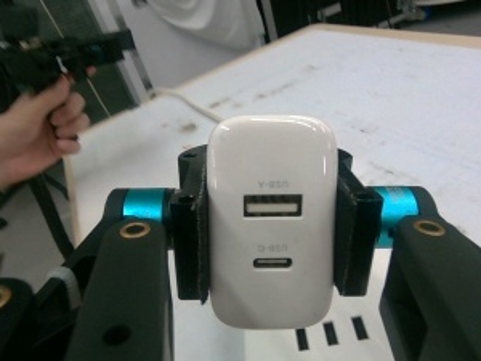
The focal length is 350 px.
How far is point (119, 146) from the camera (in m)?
0.497
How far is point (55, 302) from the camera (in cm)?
6.6
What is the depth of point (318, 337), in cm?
16.6
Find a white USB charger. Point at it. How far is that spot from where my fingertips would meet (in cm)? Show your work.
Where the fingertips would meet: pixel (261, 212), depth: about 11.2 cm
White USB charger: pixel (273, 220), depth: about 9.2 cm
Forward = object depth - fingertip depth = 9.2 - 11.2 = -2.0 cm
Right of the fingertips: about 0.2 cm
Down from the fingertips: about 0.1 cm
Distance = sqrt(forward^2 + right^2 + down^2) = sqrt((-2.0)^2 + 0.2^2 + 0.1^2) = 2.0 cm
